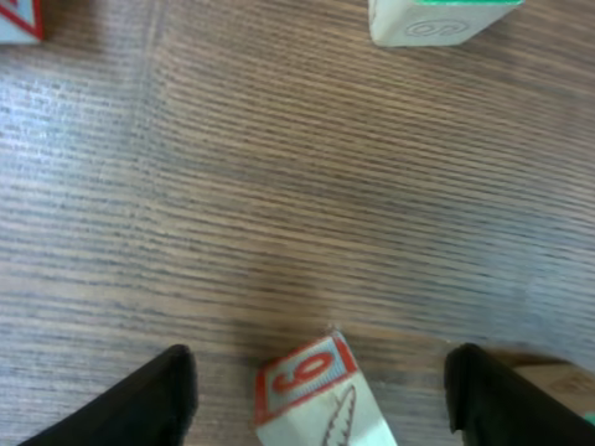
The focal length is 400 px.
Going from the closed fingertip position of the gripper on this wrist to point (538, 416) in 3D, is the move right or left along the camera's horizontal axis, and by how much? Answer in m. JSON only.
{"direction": "right", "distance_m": 0.030}

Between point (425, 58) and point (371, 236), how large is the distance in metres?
0.059

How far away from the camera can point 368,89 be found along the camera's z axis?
0.406 feet

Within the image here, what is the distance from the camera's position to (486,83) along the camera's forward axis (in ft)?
0.418

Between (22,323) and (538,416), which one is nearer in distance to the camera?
(538,416)

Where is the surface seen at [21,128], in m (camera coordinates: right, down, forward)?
(-0.075, -0.026, 0.115)

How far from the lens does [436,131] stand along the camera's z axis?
127mm

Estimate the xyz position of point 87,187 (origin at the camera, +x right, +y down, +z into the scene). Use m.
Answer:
(-0.059, -0.010, 0.118)

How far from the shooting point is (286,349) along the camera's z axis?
12.8 cm

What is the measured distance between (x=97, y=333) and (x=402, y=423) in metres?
0.102

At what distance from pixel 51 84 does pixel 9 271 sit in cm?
5.3

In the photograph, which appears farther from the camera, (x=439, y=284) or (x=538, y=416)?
(x=439, y=284)

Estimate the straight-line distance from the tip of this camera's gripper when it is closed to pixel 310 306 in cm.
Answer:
3.4

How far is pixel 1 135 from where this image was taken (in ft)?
0.377

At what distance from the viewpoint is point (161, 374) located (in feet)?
0.261

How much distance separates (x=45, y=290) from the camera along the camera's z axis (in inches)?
4.70

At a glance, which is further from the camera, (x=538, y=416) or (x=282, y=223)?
(x=282, y=223)

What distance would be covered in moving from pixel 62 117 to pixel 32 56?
17 millimetres

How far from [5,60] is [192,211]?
0.063m

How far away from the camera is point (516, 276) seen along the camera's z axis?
134 mm

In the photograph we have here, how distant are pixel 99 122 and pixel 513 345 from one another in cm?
15.2

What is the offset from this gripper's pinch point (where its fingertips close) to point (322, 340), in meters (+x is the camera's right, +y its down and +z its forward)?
(0.002, 0.003, 0.032)

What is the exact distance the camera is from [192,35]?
0.385 ft

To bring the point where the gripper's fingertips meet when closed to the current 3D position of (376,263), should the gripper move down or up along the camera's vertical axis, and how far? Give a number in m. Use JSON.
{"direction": "up", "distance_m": 0.021}

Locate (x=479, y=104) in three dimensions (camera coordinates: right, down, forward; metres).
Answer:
(0.060, -0.039, 0.128)
